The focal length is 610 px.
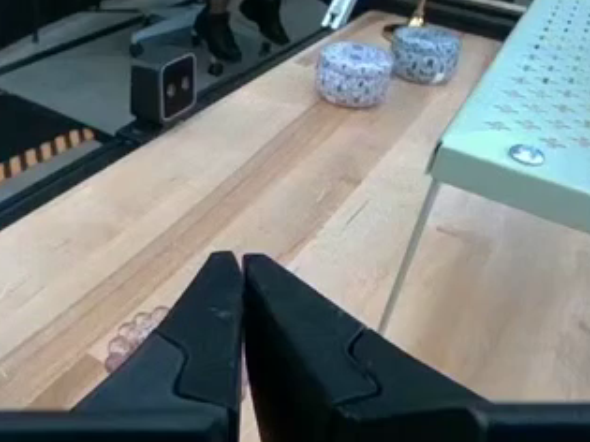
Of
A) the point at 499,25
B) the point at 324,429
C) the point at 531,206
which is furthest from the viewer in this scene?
the point at 499,25

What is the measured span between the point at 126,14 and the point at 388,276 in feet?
9.801

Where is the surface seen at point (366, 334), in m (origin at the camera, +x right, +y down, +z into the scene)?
(0.008, 0.014, 0.078)

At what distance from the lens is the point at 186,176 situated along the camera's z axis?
1.283ft

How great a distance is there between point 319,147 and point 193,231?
143 mm

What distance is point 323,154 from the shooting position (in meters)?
0.446

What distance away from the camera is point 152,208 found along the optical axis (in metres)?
0.358

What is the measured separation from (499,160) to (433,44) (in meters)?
0.420

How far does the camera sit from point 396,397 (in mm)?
63

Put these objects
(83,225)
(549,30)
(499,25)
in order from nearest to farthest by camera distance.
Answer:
(549,30) < (83,225) < (499,25)

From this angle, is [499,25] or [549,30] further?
[499,25]

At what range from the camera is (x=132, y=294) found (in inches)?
11.73

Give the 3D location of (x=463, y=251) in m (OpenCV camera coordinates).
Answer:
(0.096, 0.017, 0.379)

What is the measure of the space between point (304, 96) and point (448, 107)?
0.126m

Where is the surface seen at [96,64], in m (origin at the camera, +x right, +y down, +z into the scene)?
(-0.859, -0.678, 2.509)

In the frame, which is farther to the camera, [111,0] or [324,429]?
[111,0]

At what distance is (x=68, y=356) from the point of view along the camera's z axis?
0.852ft

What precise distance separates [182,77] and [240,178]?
0.094 metres

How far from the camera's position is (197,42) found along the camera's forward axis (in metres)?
2.746

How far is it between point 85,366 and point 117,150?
0.186 m

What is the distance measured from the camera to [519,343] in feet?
1.064

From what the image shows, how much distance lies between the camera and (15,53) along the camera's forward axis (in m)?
2.450

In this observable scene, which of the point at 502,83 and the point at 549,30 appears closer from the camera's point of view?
the point at 502,83
